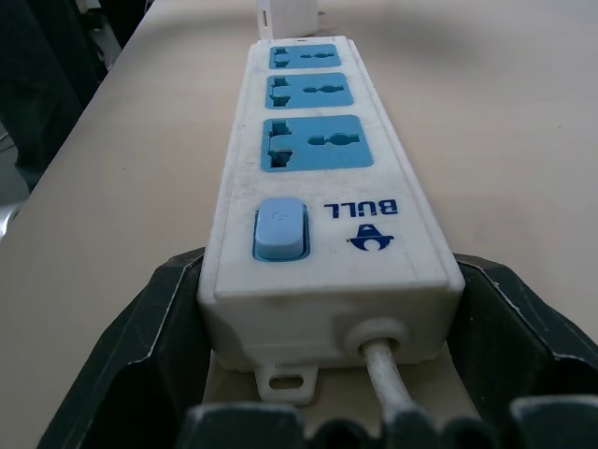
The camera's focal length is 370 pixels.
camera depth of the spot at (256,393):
3.5 inches
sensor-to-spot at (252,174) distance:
3.8 inches
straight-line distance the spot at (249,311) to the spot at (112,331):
1.0 inches
